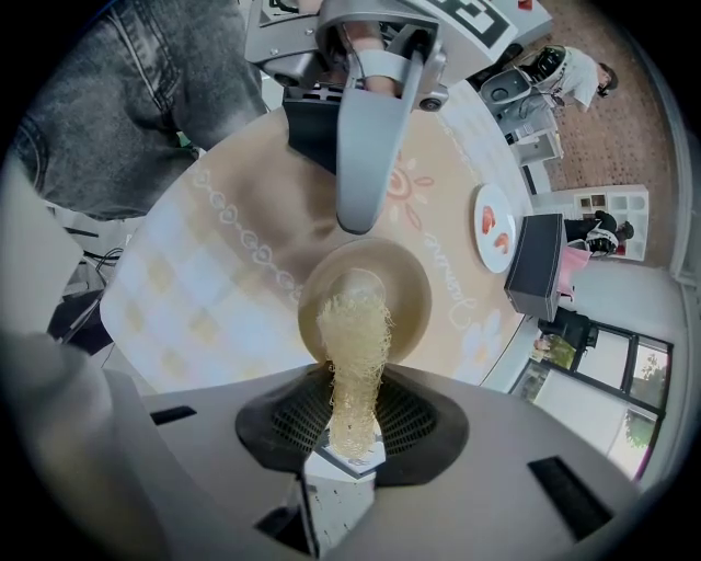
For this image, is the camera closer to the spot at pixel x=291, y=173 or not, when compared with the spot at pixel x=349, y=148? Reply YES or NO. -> NO.
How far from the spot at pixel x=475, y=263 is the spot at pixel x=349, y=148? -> approx 261 millimetres
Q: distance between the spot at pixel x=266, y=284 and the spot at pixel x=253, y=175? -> The distance is about 109 millimetres.
